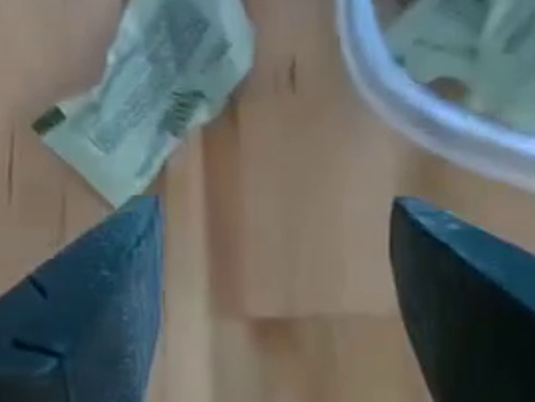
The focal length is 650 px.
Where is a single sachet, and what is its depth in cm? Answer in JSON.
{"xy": [152, 74], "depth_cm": 15.1}
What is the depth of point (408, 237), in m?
0.10
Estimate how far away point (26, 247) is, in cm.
15.2
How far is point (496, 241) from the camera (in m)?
0.09
